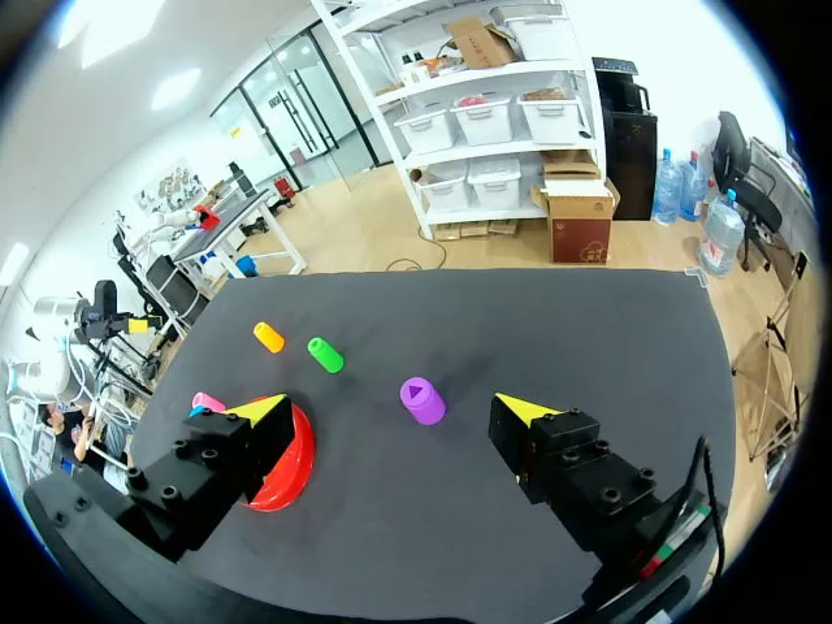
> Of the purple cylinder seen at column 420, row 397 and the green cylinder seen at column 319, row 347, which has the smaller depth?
purple cylinder
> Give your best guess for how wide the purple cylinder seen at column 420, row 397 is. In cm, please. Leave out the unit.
3.2
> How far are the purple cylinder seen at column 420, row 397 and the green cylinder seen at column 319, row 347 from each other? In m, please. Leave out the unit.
0.169
